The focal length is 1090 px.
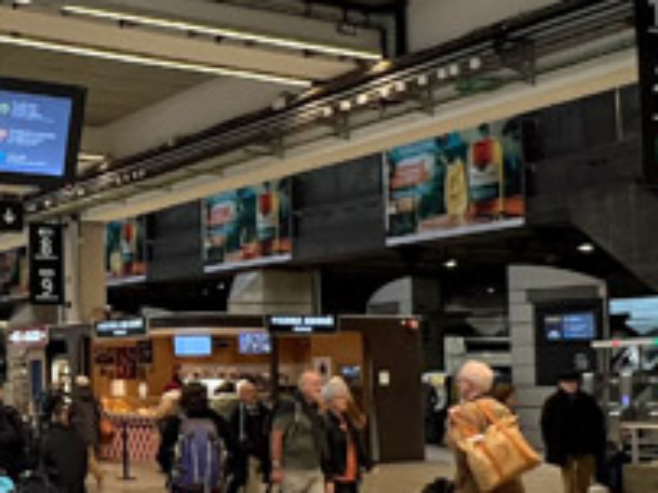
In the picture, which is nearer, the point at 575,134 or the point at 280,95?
the point at 280,95

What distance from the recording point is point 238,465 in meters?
7.93

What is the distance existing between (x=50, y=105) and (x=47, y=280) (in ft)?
26.1

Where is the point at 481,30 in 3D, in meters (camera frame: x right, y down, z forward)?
(1.06, -1.69, 9.62)

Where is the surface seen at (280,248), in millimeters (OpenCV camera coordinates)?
(-856, 26, 18173)

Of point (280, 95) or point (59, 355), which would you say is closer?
point (280, 95)

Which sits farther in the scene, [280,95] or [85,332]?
[85,332]

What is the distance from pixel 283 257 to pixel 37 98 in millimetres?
10401

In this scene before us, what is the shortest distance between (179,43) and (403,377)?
1000cm

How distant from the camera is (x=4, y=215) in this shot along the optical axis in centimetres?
805

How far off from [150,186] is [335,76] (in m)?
3.49

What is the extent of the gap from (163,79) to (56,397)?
706cm

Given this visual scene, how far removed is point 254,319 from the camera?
17096 mm

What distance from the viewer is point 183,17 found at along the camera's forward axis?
887 centimetres

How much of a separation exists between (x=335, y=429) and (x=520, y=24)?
351cm

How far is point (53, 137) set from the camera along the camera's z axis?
26.4ft

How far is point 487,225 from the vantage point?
15.3 meters

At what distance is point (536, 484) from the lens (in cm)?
1452

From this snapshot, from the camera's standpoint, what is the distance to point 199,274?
779 inches

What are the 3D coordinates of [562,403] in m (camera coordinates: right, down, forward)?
(1.96, 1.46, 11.09)

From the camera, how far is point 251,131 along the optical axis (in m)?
11.6
